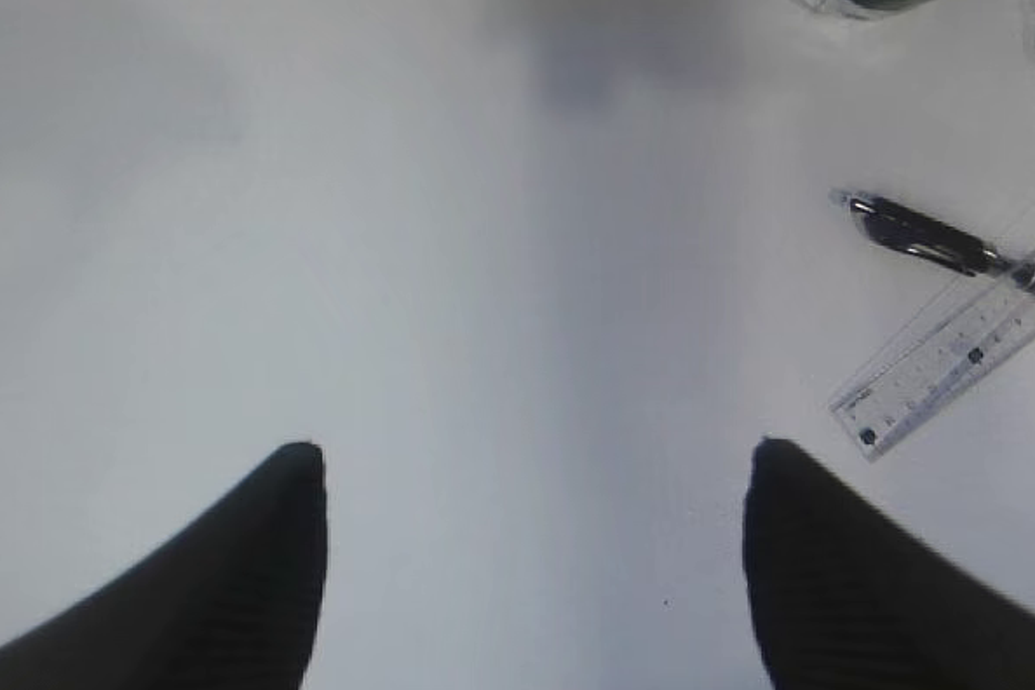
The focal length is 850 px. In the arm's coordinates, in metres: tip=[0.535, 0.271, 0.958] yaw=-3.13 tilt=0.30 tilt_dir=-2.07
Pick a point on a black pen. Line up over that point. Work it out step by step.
Black pen: pixel (931, 229)
Spot straight below the gripper: (451, 311)
Error right in the picture ≈ 0.176 m
Error up in the picture ≈ 0.030 m
Picture right, in the arm's axes = (cos(yaw), sin(yaw)) = (cos(-3.13), sin(-3.13)) = (-1.000, -0.012)
Picture up, in the arm's axes = (-sin(yaw), cos(yaw)) = (0.012, -1.000)
Move = error right × picture right + error up × picture up = 0.176 × (-1.000, -0.012) + 0.030 × (0.012, -1.000) = (-0.176, -0.032) m
New position = tip + move = (0.535, 0.271) + (-0.176, -0.032) = (0.359, 0.239) m
Length of the move = √((-0.176)² + (-0.032)²) = 0.179 m
Lined up before moving (within 0.02 m)? 0.179 ≥ 0.02, so no
